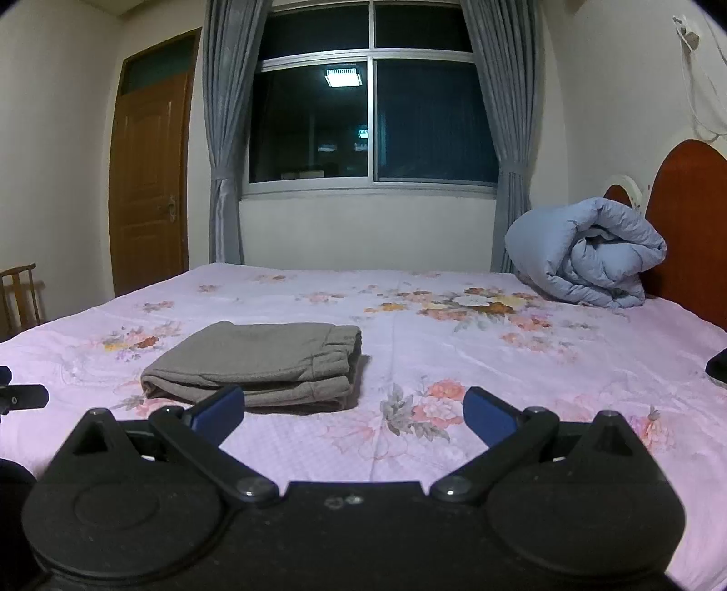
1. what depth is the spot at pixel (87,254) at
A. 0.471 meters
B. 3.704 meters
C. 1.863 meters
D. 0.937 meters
C
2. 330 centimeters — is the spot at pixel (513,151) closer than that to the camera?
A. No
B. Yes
B
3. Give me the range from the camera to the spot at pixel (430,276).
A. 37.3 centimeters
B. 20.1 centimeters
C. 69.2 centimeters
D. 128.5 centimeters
D
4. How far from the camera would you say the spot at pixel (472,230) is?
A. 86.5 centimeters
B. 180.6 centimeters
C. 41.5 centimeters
B
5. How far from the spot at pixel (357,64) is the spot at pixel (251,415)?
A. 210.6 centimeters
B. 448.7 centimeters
A
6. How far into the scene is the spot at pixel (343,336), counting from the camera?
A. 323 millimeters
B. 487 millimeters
B
